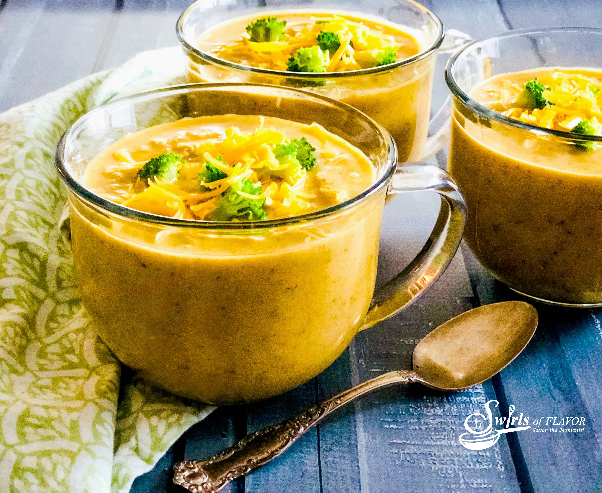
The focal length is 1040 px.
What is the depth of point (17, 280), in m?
0.404
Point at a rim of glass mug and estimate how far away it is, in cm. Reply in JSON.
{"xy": [213, 224], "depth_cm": 31.1}
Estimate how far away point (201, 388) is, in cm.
35.5
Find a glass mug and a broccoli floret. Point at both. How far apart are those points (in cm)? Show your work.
Glass mug: pixel (242, 268), depth ≈ 32.3 cm
Broccoli floret: pixel (240, 202), depth ≈ 33.1 cm
Gap in the image plane ≈ 2.1 cm
Depth gap = 33.1 - 32.3 = 0.8 cm
Total distance = √(gap in the image plane² + depth gap²) = √(2.1² + 0.8²) = 2.2 cm
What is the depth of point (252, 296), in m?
0.329
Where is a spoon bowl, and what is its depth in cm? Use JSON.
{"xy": [474, 344], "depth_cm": 40.4}
